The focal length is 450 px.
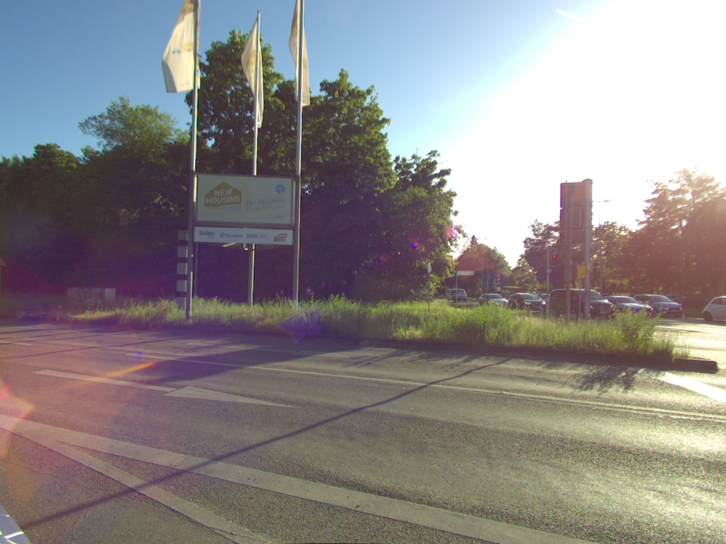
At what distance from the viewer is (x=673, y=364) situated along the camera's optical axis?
8.37 meters

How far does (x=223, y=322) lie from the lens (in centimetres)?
1227

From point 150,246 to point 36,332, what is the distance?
25247 millimetres

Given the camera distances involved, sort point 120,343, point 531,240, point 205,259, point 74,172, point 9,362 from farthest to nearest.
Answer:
point 531,240, point 74,172, point 205,259, point 120,343, point 9,362

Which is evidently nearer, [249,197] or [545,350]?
[545,350]

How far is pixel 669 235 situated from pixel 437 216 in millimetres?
55782

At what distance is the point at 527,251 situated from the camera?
2914 inches

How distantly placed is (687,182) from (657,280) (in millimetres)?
19810

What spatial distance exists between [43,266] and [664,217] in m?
80.8

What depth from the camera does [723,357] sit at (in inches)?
369

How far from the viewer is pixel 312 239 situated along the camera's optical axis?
109 ft

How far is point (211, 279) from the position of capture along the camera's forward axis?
3404cm

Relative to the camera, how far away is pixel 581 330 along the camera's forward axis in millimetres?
9704

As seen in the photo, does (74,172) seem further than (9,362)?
Yes

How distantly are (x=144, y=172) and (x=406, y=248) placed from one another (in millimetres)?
22916

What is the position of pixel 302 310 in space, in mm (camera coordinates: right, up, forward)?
(-1703, -1042, 12609)

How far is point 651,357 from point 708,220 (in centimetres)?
7092

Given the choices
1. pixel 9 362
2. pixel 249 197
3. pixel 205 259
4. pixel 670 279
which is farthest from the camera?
pixel 670 279

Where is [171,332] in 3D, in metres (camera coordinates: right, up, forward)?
(-5.45, -1.66, 12.56)

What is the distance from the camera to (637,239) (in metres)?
82.7

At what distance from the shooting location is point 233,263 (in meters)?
33.0

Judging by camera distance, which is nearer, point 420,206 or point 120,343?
point 120,343

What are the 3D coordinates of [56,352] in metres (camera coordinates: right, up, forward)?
(-6.34, -1.61, 9.00)
